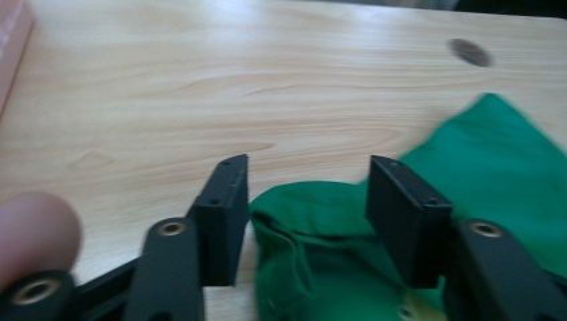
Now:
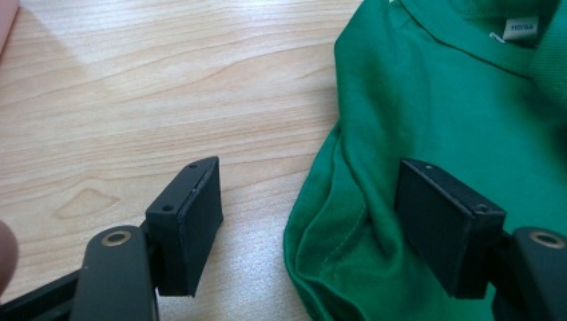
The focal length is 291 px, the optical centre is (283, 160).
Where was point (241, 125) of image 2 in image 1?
[203, 121]
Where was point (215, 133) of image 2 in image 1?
[185, 125]
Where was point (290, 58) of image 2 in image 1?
[241, 81]
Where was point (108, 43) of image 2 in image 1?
[107, 56]
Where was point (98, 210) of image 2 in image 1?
[100, 167]
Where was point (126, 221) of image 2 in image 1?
[120, 175]
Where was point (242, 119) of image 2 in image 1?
[204, 118]
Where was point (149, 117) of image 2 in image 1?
[137, 110]
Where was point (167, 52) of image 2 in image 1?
[152, 68]
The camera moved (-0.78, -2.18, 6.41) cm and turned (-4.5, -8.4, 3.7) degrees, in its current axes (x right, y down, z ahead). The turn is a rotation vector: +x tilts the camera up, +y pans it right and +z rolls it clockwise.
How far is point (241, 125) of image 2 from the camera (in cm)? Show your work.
Match in image 1: (203, 121)
Lens distortion: small
Corrected for the turn = (203, 121) rotated by (4.5, 8.4, -3.7) degrees = (244, 103)
Shift in y = 103 - 125 = -22 px
Pixels from centre = 103 - 160 = -57 px
Depth = (focal length * move down - pixels from centre * move ahead) / shift = (291 * (-2.18) - (-57) * 6.41) / (-22) = (-634.38 - (-365.37)) / (-22) = -269.01 / (-22) = 12.2 cm
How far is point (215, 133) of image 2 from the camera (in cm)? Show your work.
Match in image 1: (185, 125)
Lens distortion: small
Corrected for the turn = (185, 125) rotated by (4.5, 8.4, -3.7) degrees = (227, 108)
Shift in y = 108 - 133 = -25 px
Pixels from centre = 108 - 160 = -52 px
Depth = (focal length * move down - pixels from centre * move ahead) / shift = (291 * (-2.18) - (-52) * 6.41) / (-25) = (-634.38 - (-333.32)) / (-25) = -301.06 / (-25) = 12.0 cm
